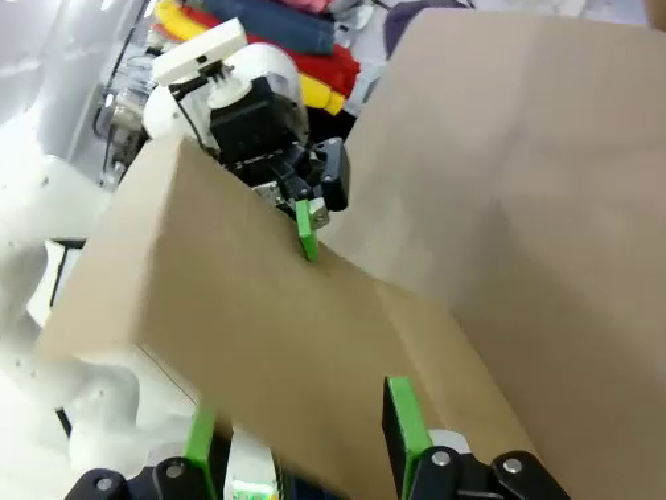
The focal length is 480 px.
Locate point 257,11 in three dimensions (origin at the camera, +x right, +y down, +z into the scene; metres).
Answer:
(-0.252, -0.833, 1.516)

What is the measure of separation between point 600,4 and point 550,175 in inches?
62.26

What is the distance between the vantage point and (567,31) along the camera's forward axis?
37.0 centimetres

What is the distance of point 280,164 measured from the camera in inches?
13.85

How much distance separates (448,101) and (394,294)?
0.908 feet

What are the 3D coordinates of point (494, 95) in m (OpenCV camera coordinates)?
(0.165, -0.155, 0.451)

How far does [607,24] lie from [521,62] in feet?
0.36

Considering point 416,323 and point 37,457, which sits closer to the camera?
point 416,323

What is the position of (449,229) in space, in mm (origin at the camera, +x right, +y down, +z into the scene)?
(111, -20, 446)

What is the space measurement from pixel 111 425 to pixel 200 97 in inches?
23.55

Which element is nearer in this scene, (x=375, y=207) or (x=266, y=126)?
(x=266, y=126)

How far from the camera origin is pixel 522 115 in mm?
399

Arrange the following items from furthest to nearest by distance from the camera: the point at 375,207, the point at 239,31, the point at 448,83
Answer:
the point at 375,207, the point at 448,83, the point at 239,31

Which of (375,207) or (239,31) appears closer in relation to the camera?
(239,31)

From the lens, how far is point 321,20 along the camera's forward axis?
162.0cm

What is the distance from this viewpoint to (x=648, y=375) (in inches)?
8.63

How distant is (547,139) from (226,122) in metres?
0.26

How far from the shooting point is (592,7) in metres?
1.44

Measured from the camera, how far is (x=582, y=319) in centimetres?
27.7

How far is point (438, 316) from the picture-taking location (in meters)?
0.38

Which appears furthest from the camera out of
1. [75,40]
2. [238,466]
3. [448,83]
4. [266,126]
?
[75,40]

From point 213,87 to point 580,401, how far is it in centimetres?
34.0

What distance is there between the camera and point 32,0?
99.61 inches
